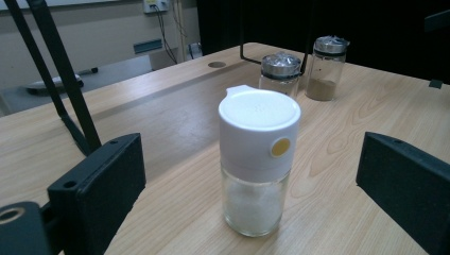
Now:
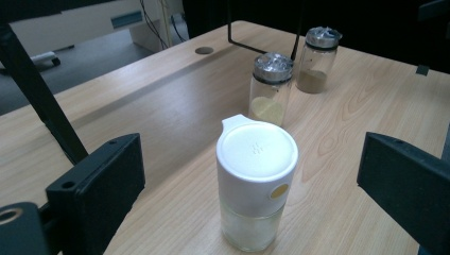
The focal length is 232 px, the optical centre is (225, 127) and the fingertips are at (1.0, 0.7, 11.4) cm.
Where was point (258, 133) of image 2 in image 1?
[261, 98]
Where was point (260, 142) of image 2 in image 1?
[262, 104]
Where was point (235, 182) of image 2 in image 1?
[234, 132]
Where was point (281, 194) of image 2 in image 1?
[284, 153]
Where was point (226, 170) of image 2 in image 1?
[226, 121]
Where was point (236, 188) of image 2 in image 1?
[235, 140]
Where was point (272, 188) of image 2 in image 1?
[272, 140]
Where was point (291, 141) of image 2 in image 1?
[293, 105]
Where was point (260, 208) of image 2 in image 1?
[260, 167]
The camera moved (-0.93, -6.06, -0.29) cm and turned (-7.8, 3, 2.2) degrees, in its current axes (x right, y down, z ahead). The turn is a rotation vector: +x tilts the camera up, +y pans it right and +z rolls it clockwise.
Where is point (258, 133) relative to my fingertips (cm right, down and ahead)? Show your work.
In image 1: (261, 98)
Lens distortion: small
Corrected for the turn = (261, 98) rotated by (7.8, -3, -2.2) degrees = (248, 64)
Parallax in y = 64 - 133 = -69 px
Pixels from centre = 64 - 127 = -63 px
Depth = (focal length × move down - pixels from centre × move ahead) / parallax = (232 × (-6.06) - (-63) × (-0.29)) / (-69) = (-1405.92 - 18.27) / (-69) = -1424.19 / (-69) = 20.6 cm
Right of the camera = (x - centre x) × depth / focal length = (258 - 225) × 20.6 / 232 = 2.9 cm
Down from the camera = (y - centre y) × depth / focal length = (133 - 127) × 20.6 / 232 = 0.5 cm
Offset = (right, down, depth) - fingertips = (2.9, 0.5, 20.6) - (1.0, 0.7, 11.4) = (1.9, -0.2, 9.2) cm
Between the fingers? no
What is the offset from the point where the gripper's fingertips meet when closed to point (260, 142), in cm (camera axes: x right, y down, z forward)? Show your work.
In image 1: (262, 104)
Lens distortion: small
Corrected for the turn = (262, 104) rotated by (7.8, -3, -2.2) degrees = (249, 71)
Parallax in y = 71 - 142 = -71 px
Pixels from centre = 71 - 127 = -56 px
Depth = (focal length × move down - pixels from centre × move ahead) / parallax = (232 × (-6.06) - (-56) × (-0.29)) / (-71) = (-1405.92 - 16.24) / (-71) = -1422.16 / (-71) = 20.0 cm
Right of the camera = (x - centre x) × depth / focal length = (260 - 225) × 20.0 / 232 = 3.0 cm
Down from the camera = (y - centre y) × depth / focal length = (142 - 127) × 20.0 / 232 = 1.3 cm
Offset = (right, down, depth) - fingertips = (3.0, 1.3, 20.0) - (1.0, 0.7, 11.4) = (2.0, 0.6, 8.6) cm
Between the fingers? no
